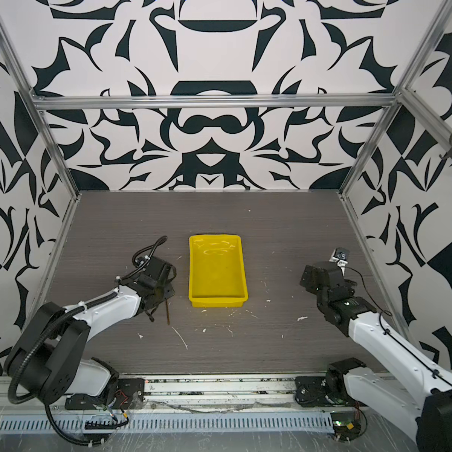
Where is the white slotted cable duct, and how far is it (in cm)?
(257, 421), 71.7 cm
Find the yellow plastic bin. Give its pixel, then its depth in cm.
(217, 276), 97.1 cm
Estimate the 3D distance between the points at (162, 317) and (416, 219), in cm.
84.1
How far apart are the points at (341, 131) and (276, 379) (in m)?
0.88
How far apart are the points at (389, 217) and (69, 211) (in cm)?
125.7
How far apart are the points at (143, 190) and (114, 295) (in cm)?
76.7
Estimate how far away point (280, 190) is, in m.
1.28
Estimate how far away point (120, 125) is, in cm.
103.3
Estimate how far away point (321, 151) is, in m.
1.14
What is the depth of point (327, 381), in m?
0.69
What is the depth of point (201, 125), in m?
1.05
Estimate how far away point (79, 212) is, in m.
1.21
